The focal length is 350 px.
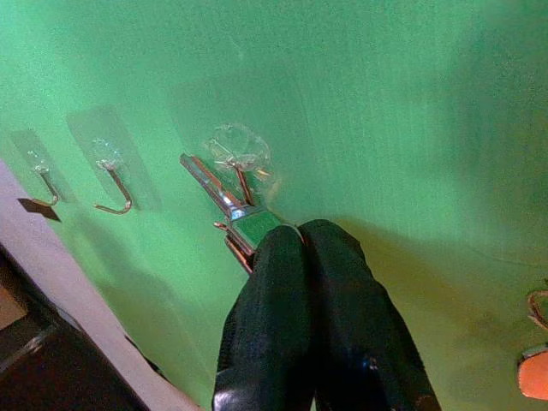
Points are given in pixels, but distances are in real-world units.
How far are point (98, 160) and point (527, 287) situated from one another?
0.601 ft

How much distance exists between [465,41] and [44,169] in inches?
10.11

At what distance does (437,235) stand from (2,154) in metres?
0.325

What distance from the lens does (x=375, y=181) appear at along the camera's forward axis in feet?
0.298

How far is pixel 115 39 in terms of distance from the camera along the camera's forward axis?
11.6 cm

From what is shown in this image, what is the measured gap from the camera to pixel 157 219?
0.175 meters

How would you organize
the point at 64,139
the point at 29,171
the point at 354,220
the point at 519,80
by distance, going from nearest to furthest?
the point at 519,80 < the point at 354,220 < the point at 64,139 < the point at 29,171

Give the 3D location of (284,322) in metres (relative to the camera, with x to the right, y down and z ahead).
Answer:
(0.002, 0.022, 0.063)

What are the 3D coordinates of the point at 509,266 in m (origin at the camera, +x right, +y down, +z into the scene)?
(0.056, 0.015, 0.082)

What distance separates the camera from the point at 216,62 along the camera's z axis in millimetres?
98

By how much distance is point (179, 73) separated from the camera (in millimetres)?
108

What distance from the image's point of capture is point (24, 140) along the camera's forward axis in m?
0.227

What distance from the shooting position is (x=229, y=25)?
0.291 ft

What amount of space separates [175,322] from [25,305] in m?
0.644

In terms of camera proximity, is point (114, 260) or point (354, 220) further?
point (114, 260)

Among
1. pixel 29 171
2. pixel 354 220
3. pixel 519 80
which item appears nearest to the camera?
pixel 519 80

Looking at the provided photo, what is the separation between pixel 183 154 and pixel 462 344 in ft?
0.369

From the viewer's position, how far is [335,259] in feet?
0.265

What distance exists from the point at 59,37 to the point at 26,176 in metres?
0.184

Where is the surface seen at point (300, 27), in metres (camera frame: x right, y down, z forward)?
(0.006, -0.040, 0.079)

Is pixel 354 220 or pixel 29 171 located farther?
pixel 29 171

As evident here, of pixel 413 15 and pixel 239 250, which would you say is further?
pixel 239 250

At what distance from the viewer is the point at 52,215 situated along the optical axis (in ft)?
0.956
